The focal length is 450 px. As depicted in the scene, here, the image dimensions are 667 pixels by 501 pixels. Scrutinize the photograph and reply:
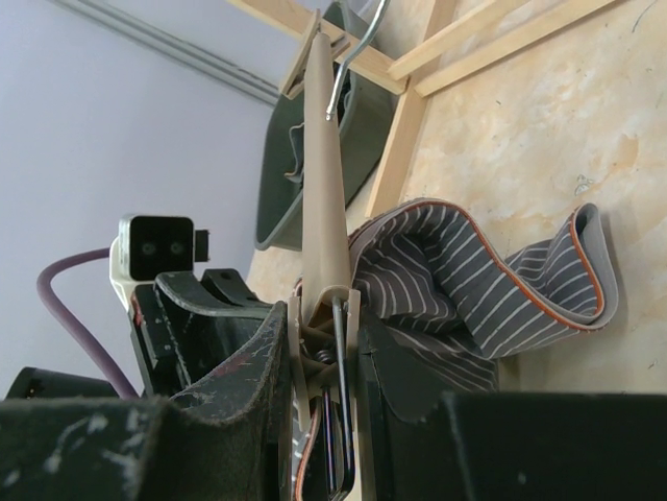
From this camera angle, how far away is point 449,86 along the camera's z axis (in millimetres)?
404

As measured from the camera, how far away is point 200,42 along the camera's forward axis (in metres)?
0.87

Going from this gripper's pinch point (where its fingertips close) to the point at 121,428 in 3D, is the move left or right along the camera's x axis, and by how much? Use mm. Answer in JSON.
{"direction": "left", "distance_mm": 16}

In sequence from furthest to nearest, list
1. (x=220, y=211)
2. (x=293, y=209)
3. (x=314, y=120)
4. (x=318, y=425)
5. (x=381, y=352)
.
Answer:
(x=220, y=211), (x=293, y=209), (x=314, y=120), (x=318, y=425), (x=381, y=352)

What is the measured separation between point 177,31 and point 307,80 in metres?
0.76

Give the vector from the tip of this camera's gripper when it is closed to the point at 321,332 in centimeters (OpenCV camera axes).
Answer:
(-0.4, 0.3, -1.2)

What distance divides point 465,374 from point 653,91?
0.568 ft

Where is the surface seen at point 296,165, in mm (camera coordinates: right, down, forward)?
(-53, -122, 651)

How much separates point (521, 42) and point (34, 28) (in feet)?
2.68

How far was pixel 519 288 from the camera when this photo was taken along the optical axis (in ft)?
0.60

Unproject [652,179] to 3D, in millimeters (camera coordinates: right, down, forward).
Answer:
(152, -34, 208)

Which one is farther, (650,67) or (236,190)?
(236,190)

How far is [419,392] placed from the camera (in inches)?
3.04

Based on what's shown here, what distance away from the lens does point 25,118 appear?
0.74 metres

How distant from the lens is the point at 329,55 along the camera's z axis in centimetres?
24.1

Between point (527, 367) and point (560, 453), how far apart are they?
0.23 meters

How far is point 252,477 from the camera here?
6.8 centimetres

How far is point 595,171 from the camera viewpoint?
0.24 m

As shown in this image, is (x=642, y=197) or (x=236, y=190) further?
(x=236, y=190)

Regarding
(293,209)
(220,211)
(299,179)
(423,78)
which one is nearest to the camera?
(423,78)

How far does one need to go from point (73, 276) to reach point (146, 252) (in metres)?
0.55

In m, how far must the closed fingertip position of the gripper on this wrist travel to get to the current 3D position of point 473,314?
0.08

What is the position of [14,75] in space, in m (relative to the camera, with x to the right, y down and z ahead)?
(-0.524, -0.286, 0.746)

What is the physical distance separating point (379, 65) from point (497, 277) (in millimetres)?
287

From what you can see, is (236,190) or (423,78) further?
(236,190)

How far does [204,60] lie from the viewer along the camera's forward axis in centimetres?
88.3

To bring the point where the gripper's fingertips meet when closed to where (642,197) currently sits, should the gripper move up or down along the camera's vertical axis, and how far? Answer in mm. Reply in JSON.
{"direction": "up", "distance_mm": 47}
